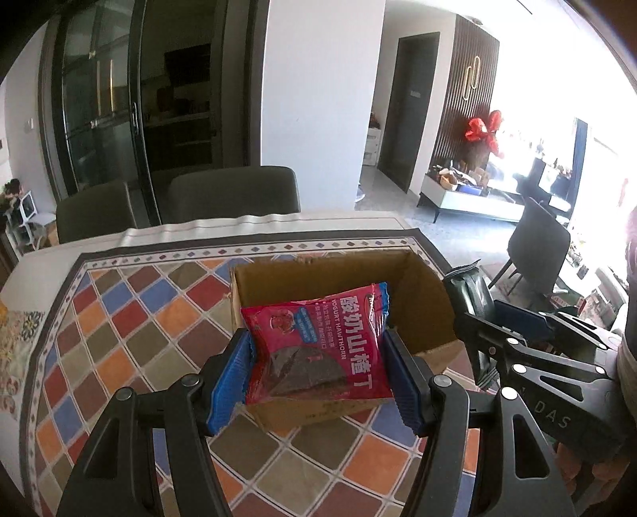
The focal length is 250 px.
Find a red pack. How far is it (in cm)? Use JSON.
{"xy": [317, 348], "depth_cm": 10.3}
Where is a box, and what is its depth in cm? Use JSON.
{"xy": [421, 313], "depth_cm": 30.3}
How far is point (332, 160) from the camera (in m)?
1.304
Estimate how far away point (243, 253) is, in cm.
50.6
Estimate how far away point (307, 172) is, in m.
1.323
